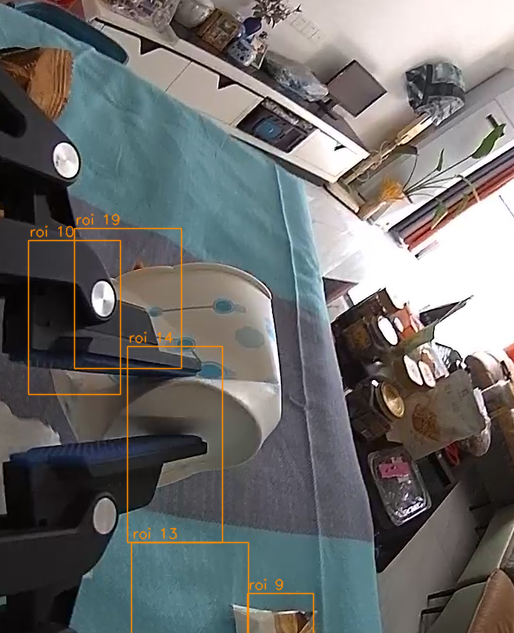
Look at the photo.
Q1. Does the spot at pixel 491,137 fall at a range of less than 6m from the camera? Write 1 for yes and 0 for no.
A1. 1

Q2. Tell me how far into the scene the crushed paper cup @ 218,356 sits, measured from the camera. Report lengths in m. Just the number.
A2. 0.13

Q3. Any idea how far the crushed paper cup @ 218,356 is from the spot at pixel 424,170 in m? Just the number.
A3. 3.49

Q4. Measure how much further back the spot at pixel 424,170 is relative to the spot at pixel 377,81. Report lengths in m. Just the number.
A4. 0.58

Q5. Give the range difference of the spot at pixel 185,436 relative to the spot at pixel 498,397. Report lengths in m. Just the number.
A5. -1.42

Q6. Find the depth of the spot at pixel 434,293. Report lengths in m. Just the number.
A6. 3.68

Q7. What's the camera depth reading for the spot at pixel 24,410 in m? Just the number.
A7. 0.16

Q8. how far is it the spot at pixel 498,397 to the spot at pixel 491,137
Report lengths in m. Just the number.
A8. 2.27

